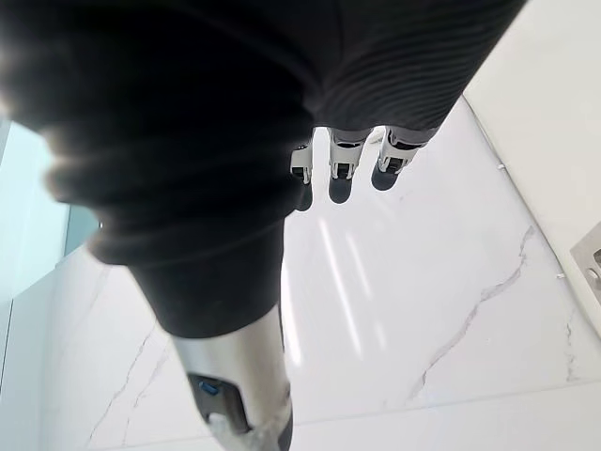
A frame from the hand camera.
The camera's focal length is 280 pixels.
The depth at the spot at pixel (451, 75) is 60 millimeters.
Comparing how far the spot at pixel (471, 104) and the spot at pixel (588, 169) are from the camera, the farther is the spot at pixel (471, 104).
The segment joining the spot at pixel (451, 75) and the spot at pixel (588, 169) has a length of 403 millimeters.
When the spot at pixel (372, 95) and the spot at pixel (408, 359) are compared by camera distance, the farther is the spot at pixel (408, 359).
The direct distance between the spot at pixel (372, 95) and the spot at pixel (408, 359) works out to 513 millimeters.
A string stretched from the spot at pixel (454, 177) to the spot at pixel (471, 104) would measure 135 millimeters.
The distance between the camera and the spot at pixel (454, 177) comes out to 542 millimeters.
